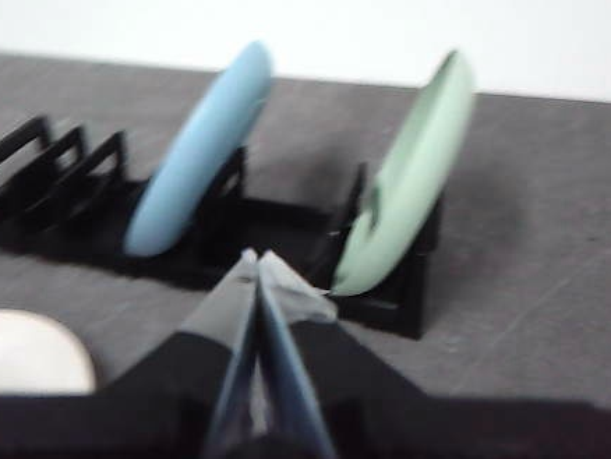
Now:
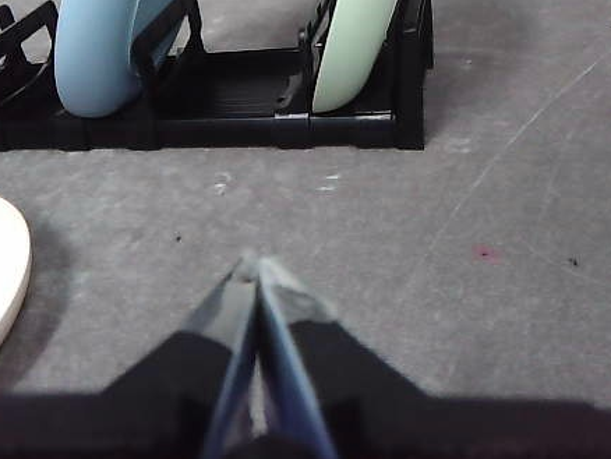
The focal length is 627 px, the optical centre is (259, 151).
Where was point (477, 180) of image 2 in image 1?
[459, 384]
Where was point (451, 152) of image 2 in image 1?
[441, 350]
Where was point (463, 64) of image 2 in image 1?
[462, 253]
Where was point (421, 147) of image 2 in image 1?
[417, 338]
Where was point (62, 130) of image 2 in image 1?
[116, 258]
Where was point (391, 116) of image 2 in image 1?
[396, 307]
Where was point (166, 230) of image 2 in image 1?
hidden
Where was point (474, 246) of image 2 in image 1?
hidden
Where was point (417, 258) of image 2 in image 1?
hidden
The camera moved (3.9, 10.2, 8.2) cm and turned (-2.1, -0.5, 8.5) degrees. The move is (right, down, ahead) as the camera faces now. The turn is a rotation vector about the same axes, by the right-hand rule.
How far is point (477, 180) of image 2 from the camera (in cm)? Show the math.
Match in image 1: (459, 384)
Lens distortion: small
With the camera's turn undone = (459, 384) rotated by (2.1, 0.5, -8.5) degrees = (493, 327)
Disparity in y = 327 - 180 = 147 px
Pixels from centre = 327 - 151 = 176 px
Depth = (focal length * move down - pixels from centre * move ahead) / disparity = (627 * 10.2 - 176 * 8.2) / 147 = (6395.4 - 1443.2) / 147 = 4952.2 / 147 = 33.7 cm
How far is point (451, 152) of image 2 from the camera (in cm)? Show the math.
Match in image 1: (441, 350)
Lens distortion: small
With the camera's turn undone = (441, 350) rotated by (2.1, 0.5, -8.5) degrees = (471, 296)
Disparity in y = 296 - 152 = 144 px
Pixels from centre = 296 - 151 = 145 px
Depth = (focal length * move down - pixels from centre * move ahead) / disparity = (627 * 10.2 - 145 * 8.2) / 144 = (6395.4 - 1189) / 144 = 5206.4 / 144 = 36.2 cm
